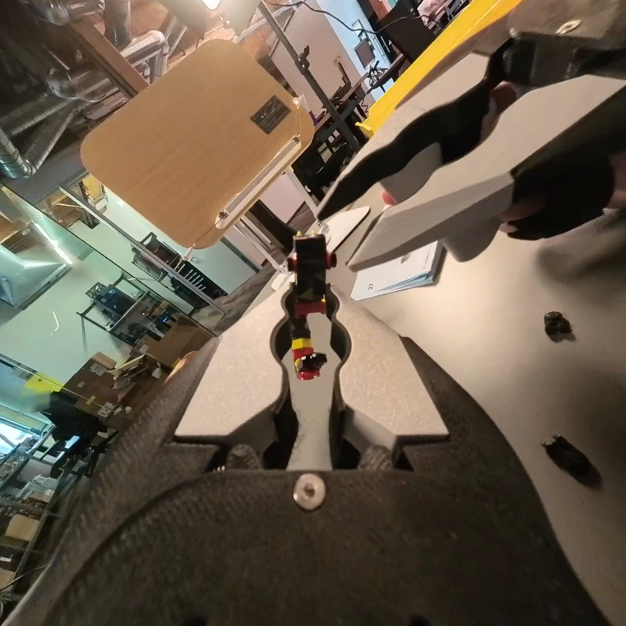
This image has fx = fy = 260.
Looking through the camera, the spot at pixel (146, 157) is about 16.1 in away.
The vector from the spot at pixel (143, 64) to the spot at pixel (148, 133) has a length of 150.3 in.
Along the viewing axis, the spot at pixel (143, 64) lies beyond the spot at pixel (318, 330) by 100.9 in.
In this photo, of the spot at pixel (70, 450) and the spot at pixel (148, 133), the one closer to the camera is the spot at pixel (148, 133).
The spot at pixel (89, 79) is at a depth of 95.2 in.
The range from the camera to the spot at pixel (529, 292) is 6.4 in.
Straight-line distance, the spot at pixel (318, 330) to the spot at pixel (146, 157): 15.2 in.
